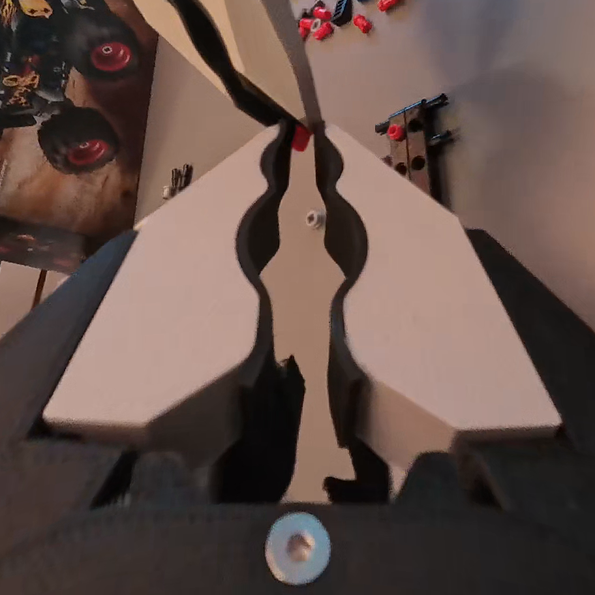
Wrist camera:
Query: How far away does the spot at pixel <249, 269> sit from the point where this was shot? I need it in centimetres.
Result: It's roughly 9.0 cm from the lens.
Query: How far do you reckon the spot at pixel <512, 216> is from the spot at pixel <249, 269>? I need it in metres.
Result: Roughly 0.111 m.
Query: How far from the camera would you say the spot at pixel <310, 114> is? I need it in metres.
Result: About 0.141 m.
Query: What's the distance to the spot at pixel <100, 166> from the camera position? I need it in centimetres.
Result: The camera is 36.4 cm from the spot at pixel <100, 166>.
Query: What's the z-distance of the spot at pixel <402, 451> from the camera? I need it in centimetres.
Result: It's about 7.5 cm away.
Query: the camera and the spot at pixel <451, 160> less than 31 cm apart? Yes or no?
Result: yes
